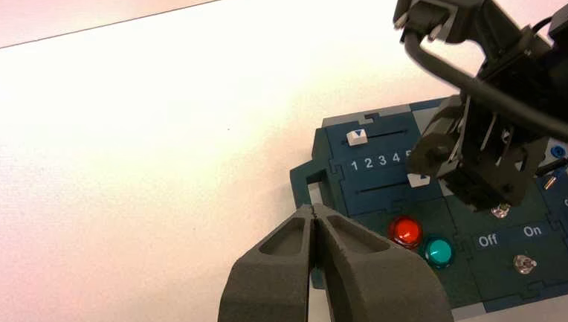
The point at [455, 100] is it farther from camera than the point at [392, 158]?
Answer:
No
Checking: how far is the point at [392, 158] from the point at [416, 207]?
Answer:
5.5 cm
Let me know whether the point at [170, 268] is farther from the camera than 90 cm.
Answer:
No
The point at [170, 268] and the point at [328, 91]: distance?
Answer:
31.2 cm
Distance from the point at [455, 100] to the point at [50, 17]?
Answer:
54.9 cm
How far does the camera sit from the point at [50, 17]?
Answer:
47.2 cm
